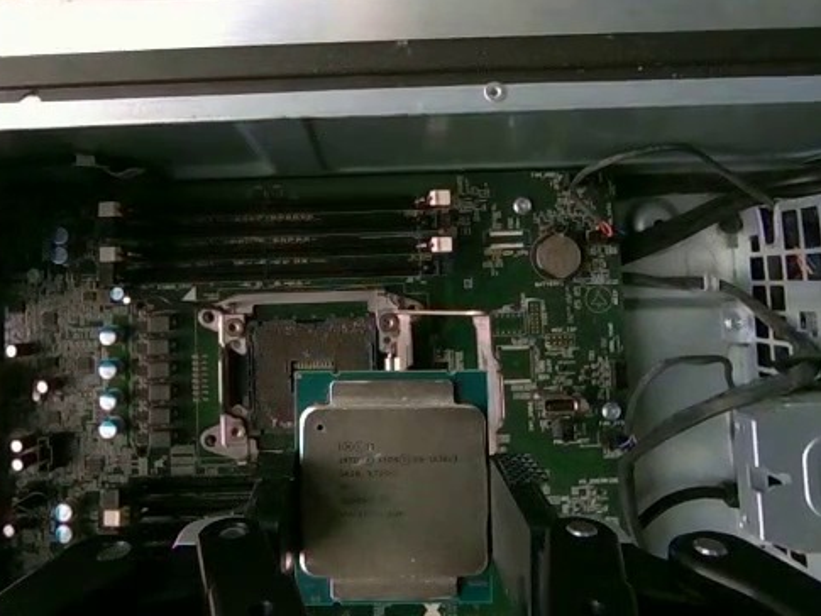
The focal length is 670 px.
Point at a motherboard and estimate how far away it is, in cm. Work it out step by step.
Pixel: (175, 312)
Edge pixels: (24, 377), (621, 344)
Span in pixels = √((621 - 24)² + (377 - 344)²) = 598 px
Real span ≈ 27.5 cm
Depth = focal length × real span / span in pixels = 670 × 27.5 / 598 = 30.8 cm
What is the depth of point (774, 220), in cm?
29.2
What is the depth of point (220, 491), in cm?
29.9
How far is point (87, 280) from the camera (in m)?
0.311
